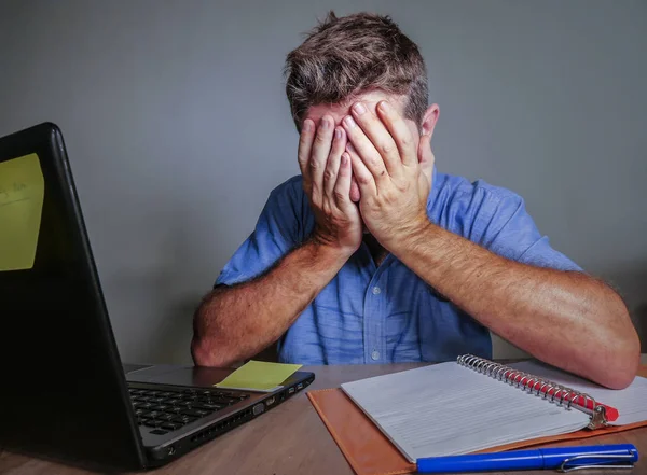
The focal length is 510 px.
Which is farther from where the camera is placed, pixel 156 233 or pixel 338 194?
pixel 156 233

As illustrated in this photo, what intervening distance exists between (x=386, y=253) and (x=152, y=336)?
1088 mm

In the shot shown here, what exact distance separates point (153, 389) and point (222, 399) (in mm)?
126

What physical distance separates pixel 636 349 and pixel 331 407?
1.39ft

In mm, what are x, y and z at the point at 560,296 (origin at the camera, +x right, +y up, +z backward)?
(340, -85, -729)

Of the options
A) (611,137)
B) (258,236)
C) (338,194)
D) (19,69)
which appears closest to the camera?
(338,194)

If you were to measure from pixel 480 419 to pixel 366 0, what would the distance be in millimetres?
1477

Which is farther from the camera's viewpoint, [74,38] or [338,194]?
[74,38]

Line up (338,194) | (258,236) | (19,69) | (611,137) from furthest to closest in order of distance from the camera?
(19,69) > (611,137) > (258,236) > (338,194)

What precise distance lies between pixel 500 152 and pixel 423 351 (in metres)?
0.84

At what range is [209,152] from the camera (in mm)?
1745

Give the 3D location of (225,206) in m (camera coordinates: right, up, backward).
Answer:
(-0.33, 0.11, -1.74)

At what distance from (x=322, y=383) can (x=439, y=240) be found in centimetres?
31

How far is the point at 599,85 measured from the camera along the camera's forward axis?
156cm

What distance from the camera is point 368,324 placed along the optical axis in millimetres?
1042

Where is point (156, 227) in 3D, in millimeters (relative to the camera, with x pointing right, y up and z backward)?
(-584, 34, -1780)

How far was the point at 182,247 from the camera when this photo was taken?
1.76 m

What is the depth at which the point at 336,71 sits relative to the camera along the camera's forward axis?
0.94 m

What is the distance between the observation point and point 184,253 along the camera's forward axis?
5.79 feet

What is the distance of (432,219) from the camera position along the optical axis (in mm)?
1061

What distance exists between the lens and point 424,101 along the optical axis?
1046mm

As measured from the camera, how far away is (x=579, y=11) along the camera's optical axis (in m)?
1.55

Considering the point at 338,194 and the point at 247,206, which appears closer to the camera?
the point at 338,194
